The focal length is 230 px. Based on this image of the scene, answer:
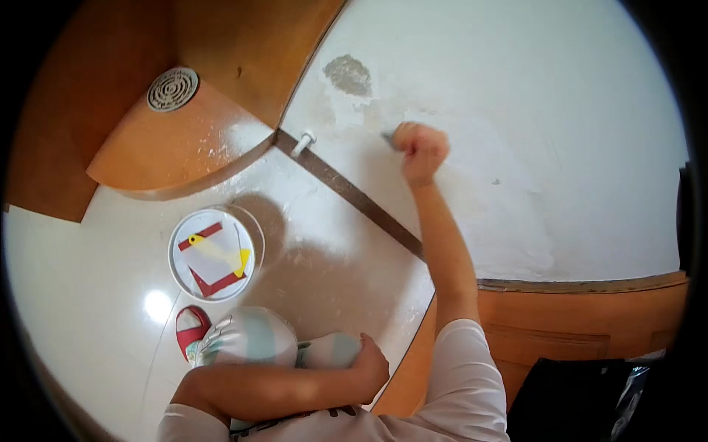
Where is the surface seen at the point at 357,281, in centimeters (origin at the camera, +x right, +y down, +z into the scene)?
(2.4, 18.9, 68.6)

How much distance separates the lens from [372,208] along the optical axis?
2.152 feet

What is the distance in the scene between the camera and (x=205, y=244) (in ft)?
1.16

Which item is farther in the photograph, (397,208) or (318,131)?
(397,208)

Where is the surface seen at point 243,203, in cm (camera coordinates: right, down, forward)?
(-27.9, -4.5, 55.1)

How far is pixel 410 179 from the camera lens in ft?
0.93

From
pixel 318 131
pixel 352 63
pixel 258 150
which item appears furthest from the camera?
pixel 258 150

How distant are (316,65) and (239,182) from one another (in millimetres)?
376

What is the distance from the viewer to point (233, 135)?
451mm

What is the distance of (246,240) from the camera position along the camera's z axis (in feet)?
1.29

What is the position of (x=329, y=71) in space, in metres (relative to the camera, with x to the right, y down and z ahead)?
(-0.032, -0.238, 0.303)

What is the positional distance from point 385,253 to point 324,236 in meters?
0.23

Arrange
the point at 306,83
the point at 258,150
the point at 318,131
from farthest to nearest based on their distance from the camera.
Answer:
1. the point at 258,150
2. the point at 318,131
3. the point at 306,83

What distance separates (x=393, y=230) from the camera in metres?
0.71

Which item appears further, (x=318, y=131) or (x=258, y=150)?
(x=258, y=150)

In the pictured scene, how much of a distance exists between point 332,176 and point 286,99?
26.4cm

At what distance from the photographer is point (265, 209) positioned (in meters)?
0.57

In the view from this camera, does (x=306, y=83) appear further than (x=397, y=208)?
No

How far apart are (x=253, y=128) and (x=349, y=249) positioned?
0.44 metres

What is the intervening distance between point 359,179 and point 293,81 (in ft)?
0.95

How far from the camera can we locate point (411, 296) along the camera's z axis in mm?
786

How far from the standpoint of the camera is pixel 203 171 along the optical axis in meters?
0.41

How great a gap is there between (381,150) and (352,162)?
0.10 m
